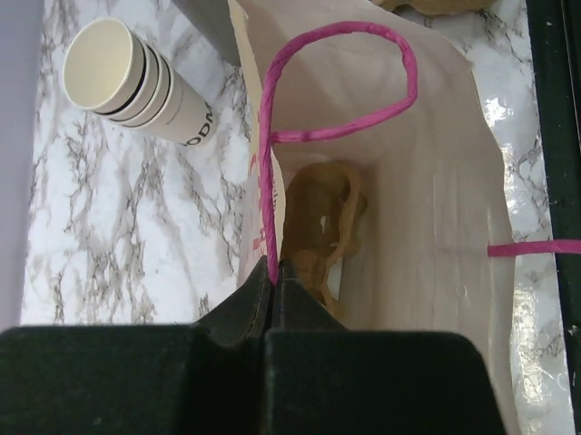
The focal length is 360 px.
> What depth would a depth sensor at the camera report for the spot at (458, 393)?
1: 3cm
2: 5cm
1
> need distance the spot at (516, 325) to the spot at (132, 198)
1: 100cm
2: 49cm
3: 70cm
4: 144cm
2
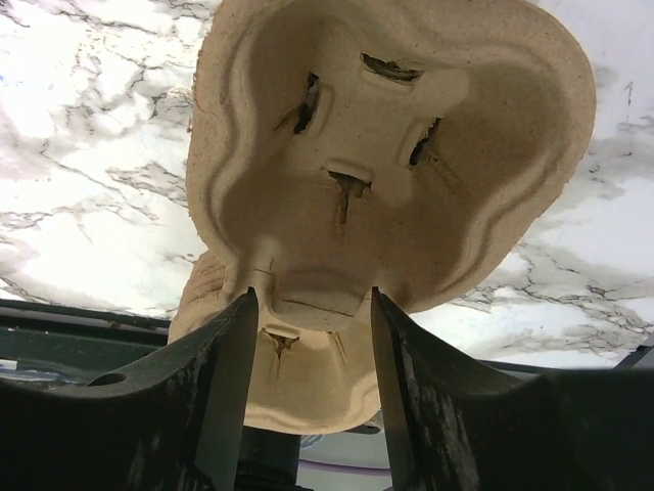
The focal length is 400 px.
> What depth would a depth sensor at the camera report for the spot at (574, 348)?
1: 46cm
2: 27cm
2
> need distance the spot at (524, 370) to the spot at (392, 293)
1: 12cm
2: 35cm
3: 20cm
3
